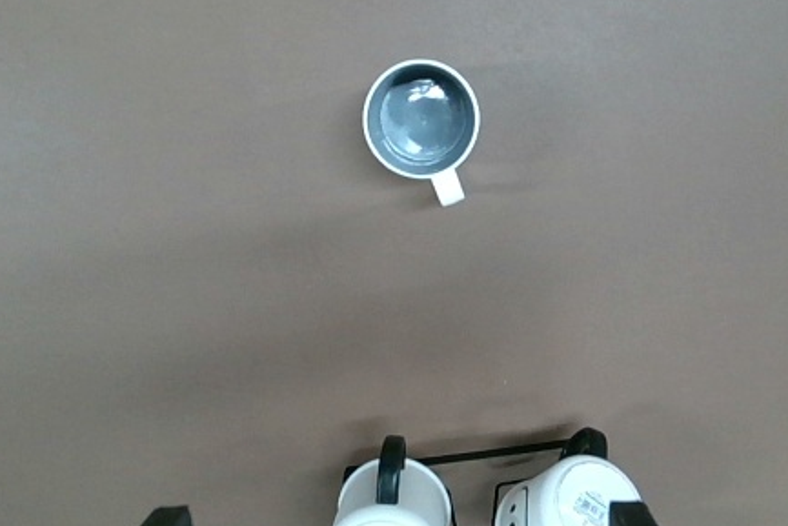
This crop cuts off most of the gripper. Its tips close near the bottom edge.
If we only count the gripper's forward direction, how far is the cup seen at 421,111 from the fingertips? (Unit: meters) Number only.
0.423
